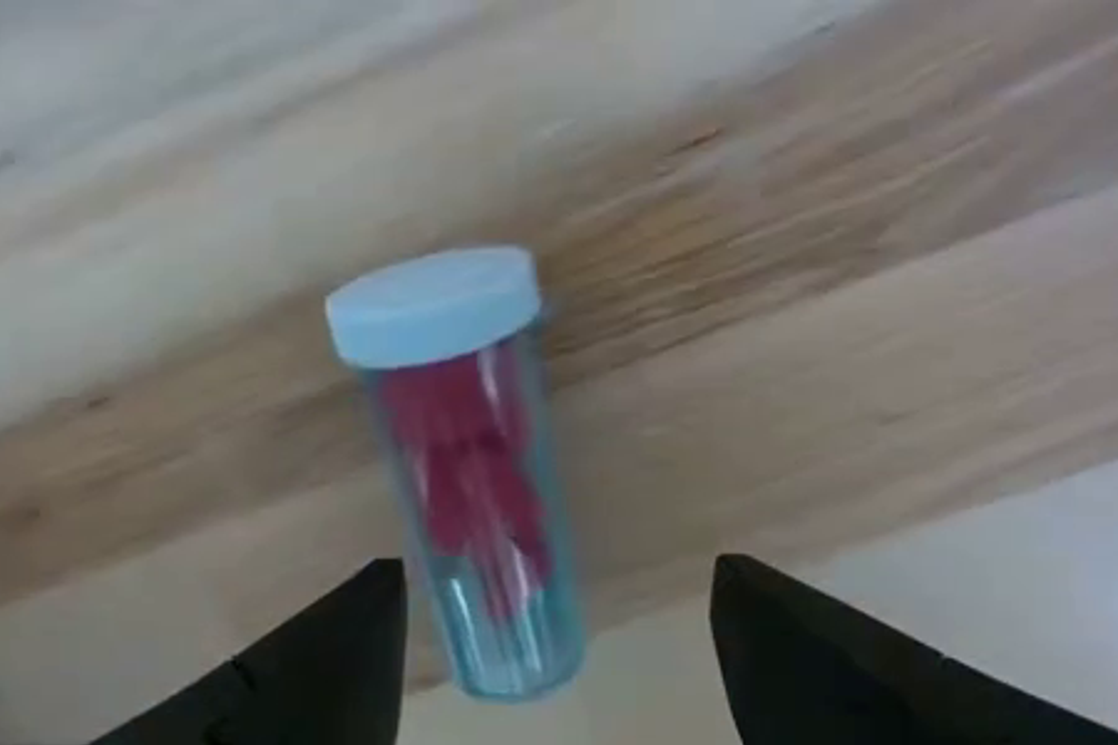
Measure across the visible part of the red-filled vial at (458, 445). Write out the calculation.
Physical size ≈ 6.7 cm
Edge pixels: (424, 257), (505, 699)
Size in the image = √((505 − 424)² + (699 − 257)²) = 449 px
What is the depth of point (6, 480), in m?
0.13
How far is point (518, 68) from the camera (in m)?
0.10
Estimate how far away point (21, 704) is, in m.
0.15
